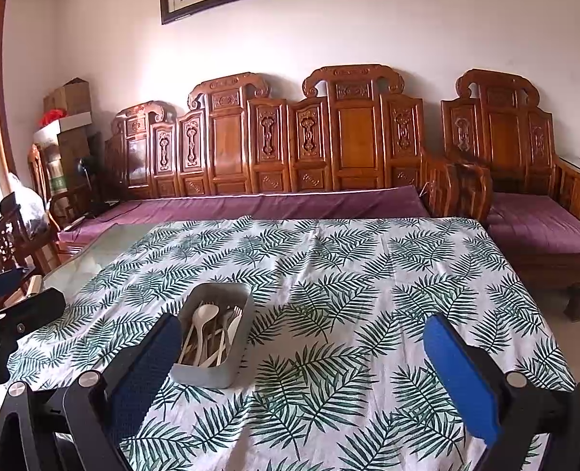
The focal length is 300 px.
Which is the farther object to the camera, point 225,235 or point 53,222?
point 53,222

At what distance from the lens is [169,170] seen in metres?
1.730

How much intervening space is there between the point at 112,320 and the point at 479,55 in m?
1.894

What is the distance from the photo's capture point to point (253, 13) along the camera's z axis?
4.345 ft

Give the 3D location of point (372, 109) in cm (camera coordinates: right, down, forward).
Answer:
(40.8, -63.0, 134.9)

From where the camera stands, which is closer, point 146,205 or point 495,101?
point 495,101

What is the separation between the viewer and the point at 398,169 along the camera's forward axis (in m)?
1.386

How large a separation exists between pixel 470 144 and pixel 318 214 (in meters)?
0.873

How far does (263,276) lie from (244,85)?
4.043ft

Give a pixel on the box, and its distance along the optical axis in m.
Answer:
(213,375), 0.382 m

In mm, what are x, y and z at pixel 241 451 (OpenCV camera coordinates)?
(-65, 273, 300)

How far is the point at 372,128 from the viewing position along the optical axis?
1.374 metres

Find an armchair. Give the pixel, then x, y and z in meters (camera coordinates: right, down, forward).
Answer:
(541, 223), at (0.996, -0.049, 0.867)

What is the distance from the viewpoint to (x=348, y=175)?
1.461 metres

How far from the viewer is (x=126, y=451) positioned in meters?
0.286

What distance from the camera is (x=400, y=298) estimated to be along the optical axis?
1.757ft

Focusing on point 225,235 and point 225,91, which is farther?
point 225,91

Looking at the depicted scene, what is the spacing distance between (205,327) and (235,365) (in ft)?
0.361

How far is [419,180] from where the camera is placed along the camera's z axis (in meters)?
1.373
